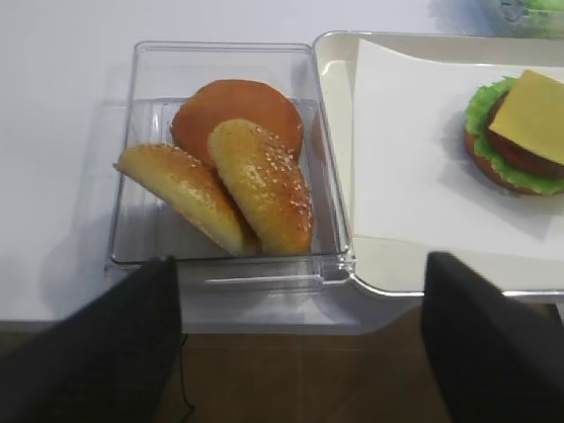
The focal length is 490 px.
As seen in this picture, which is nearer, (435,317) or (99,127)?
(435,317)

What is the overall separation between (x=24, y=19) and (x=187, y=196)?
1.045 ft

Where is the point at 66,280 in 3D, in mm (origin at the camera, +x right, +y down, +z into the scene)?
(-132, 42, 311)

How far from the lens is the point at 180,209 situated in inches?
10.03

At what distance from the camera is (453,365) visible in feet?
0.34

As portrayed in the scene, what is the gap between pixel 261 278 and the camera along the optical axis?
0.905 ft

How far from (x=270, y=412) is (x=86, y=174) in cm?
75.9

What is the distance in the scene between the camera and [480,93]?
0.40 meters

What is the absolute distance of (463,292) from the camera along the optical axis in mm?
95

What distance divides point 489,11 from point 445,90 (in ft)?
0.41

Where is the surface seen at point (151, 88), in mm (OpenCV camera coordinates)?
(-107, -101, 408)

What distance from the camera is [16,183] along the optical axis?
0.35m

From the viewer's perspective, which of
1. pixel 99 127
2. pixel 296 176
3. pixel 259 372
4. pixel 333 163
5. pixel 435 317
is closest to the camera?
pixel 435 317

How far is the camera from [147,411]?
4.08 inches

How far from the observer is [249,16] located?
1.569ft

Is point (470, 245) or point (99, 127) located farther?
point (99, 127)

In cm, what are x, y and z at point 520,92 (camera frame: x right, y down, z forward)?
(18.1, -9.0, 36.9)

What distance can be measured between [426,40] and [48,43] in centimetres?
33.5

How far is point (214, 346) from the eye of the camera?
1.05 meters

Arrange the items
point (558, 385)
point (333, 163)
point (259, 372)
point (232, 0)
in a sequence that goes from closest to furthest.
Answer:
point (558, 385)
point (333, 163)
point (232, 0)
point (259, 372)

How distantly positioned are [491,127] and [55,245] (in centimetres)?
30.4

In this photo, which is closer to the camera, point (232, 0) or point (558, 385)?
point (558, 385)
